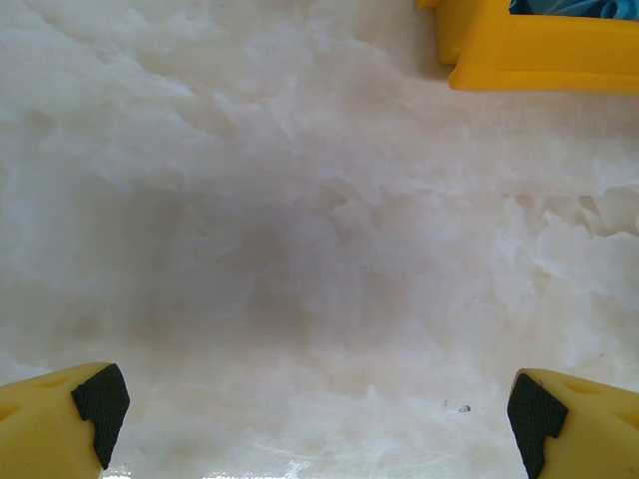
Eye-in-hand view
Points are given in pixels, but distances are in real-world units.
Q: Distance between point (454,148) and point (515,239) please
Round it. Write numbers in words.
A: Five centimetres.
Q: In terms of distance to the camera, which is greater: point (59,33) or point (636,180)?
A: Point (636,180).
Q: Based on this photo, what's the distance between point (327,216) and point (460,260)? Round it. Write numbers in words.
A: Seven centimetres.
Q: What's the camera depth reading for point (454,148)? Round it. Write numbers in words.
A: Nineteen centimetres.
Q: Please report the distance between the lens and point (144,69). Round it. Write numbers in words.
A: Sixteen centimetres.
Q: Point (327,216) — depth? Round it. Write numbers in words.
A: Seventeen centimetres.
